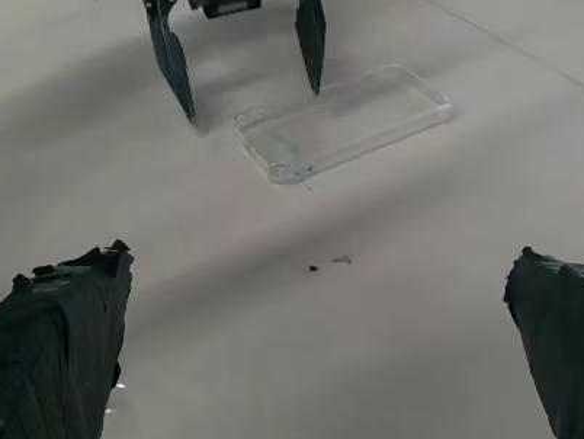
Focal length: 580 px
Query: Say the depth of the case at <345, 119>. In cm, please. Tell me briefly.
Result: Seen from the camera, the case at <345, 119> lies at a depth of 32.9 cm.
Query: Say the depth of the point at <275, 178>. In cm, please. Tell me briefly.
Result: Seen from the camera, the point at <275, 178> lies at a depth of 29.5 cm.
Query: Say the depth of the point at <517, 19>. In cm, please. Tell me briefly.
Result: Seen from the camera, the point at <517, 19> lies at a depth of 41.1 cm.
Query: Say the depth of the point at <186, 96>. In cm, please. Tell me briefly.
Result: Seen from the camera, the point at <186, 96> lies at a depth of 32.9 cm.
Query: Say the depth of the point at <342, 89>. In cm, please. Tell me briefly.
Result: Seen from the camera, the point at <342, 89> lies at a depth of 35.2 cm.
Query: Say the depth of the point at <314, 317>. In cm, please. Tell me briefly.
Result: Seen from the camera, the point at <314, 317> lies at a depth of 23.1 cm.
